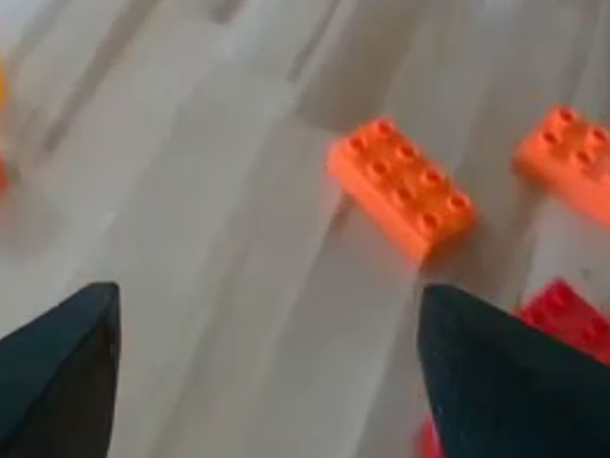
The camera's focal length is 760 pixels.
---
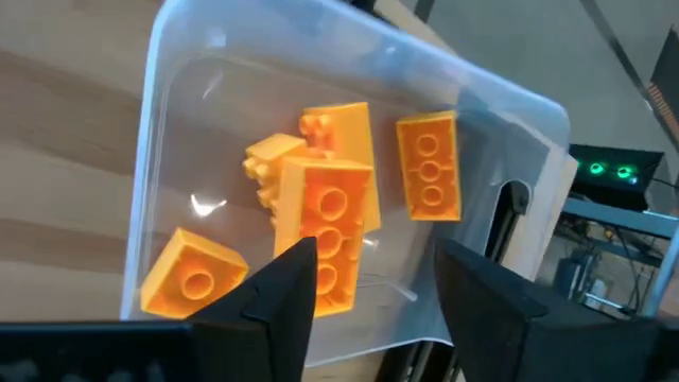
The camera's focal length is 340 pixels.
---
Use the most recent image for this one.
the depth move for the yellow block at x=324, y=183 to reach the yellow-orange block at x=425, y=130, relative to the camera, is farther
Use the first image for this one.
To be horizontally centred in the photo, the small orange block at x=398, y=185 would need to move left.
